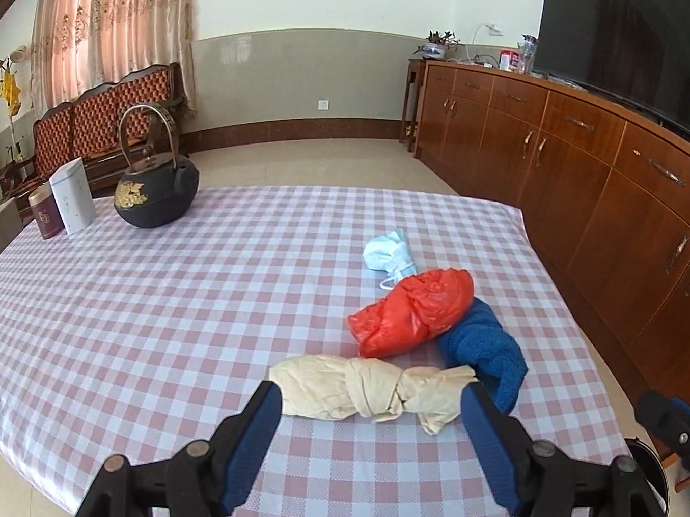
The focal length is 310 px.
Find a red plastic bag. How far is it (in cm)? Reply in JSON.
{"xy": [426, 304], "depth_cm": 21.6}
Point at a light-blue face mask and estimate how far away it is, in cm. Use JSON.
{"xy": [386, 251], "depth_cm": 31.4}
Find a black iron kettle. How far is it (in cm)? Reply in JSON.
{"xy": [157, 187], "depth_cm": 33.9}
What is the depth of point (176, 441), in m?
0.180
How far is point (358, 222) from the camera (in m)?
0.410
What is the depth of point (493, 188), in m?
1.326
